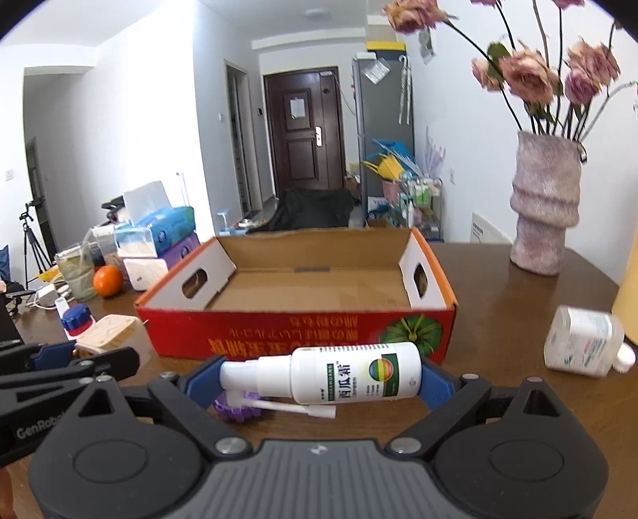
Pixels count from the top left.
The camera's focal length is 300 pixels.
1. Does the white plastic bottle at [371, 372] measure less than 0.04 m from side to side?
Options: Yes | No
Yes
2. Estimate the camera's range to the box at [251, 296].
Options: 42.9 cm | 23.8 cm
42.9 cm
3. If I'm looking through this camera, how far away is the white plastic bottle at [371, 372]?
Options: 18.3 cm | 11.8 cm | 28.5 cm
11.8 cm
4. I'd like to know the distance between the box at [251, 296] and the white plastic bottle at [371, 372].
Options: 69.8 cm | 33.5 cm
33.5 cm
